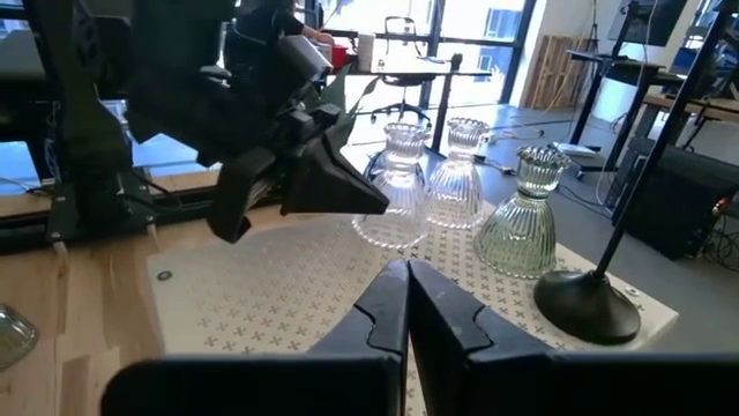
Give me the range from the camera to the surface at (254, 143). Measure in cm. approximately 25.8 cm
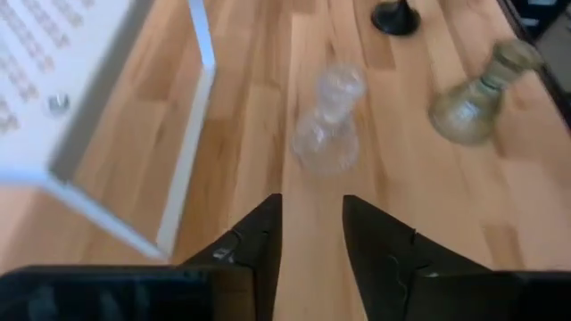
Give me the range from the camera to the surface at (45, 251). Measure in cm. approximately 23.0 cm
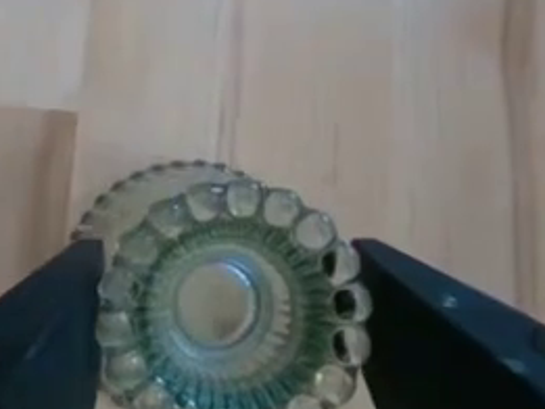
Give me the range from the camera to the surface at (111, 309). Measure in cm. approximately 9.2 cm
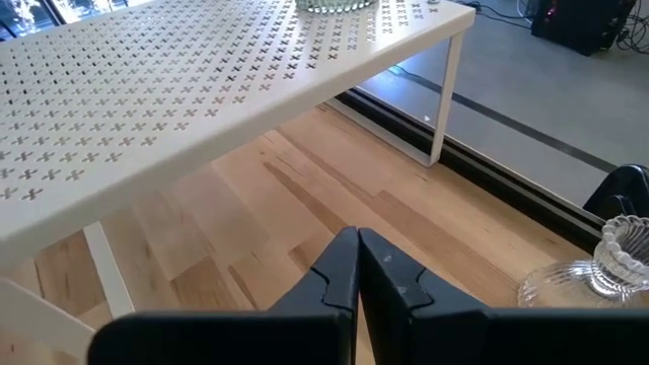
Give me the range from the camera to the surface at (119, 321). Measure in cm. approximately 3.4 cm
